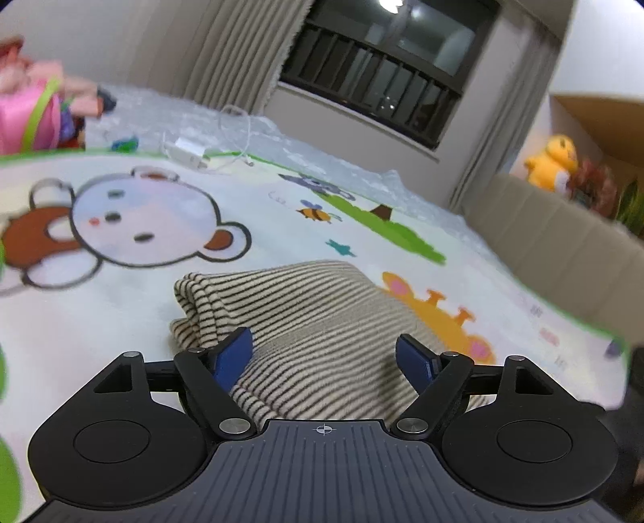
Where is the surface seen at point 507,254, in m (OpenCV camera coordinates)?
(0.664, -0.043, 0.953)

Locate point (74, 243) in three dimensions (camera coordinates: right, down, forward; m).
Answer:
(-0.202, -0.018, 0.180)

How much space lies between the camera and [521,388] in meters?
0.078

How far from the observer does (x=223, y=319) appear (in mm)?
138

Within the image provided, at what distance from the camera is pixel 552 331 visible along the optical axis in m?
0.513

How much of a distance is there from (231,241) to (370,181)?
80.7 centimetres

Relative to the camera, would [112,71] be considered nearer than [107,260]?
No

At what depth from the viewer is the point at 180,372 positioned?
78 mm

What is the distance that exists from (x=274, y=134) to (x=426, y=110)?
1489 mm

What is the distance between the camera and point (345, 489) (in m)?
0.043

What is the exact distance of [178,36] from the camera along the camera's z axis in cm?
131.3

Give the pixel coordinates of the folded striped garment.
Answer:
(317,322)

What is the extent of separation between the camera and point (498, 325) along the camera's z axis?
40.5cm

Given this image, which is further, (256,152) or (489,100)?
(489,100)

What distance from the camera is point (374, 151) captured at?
2.015m

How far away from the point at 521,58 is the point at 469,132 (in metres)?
0.829

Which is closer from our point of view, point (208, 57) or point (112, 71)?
point (112, 71)

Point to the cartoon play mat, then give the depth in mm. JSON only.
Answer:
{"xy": [141, 314], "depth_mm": 166}

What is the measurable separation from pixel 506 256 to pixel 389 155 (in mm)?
1325
